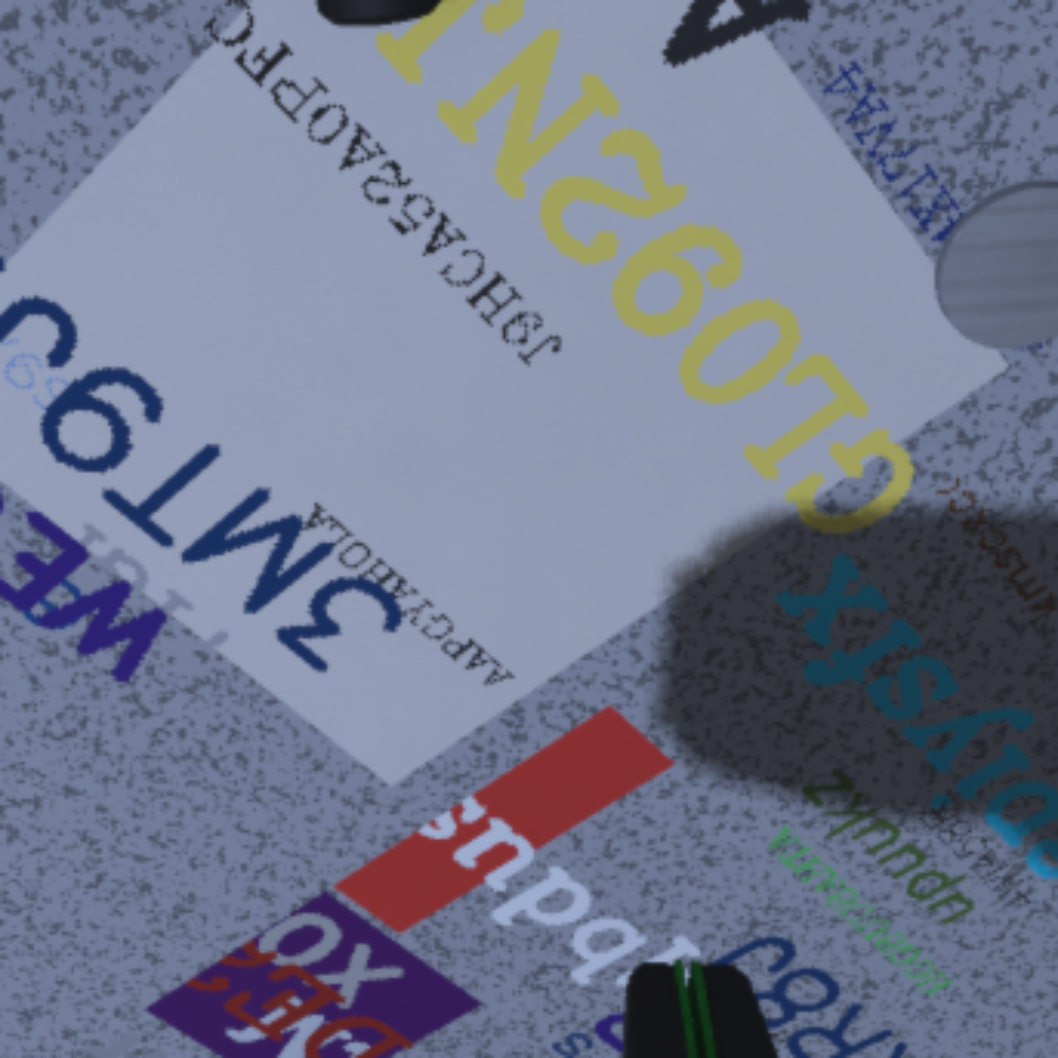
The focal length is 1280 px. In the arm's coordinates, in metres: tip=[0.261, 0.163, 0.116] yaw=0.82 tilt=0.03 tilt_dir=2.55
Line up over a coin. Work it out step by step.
Coin: pixel (1025, 263)
Where the gripper would land: (620, 562)
Offset right in the image ~ 0.042 m
Offset up in the image ~ 0.042 m
Image right, in the arm's axes = (cos(yaw), sin(yaw)) = (cos(0.82), sin(0.82)) = (0.682, 0.731)
Image up, in the arm's axes = (-sin(yaw), cos(yaw)) = (-0.731, 0.682)
Move = offset right * image right + offset up * image up = 0.042 * (0.682, 0.731) + 0.042 * (-0.731, 0.682) = (-0.002, 0.059) m
New position = tip + move = (0.261, 0.163) + (-0.002, 0.059) = (0.259, 0.222) m
Length of the move = sqrt((-0.002)**2 + 0.059**2) = 0.059 m
Lined up before the move (within 0.02 m)? 0.059 >= 0.02, so no
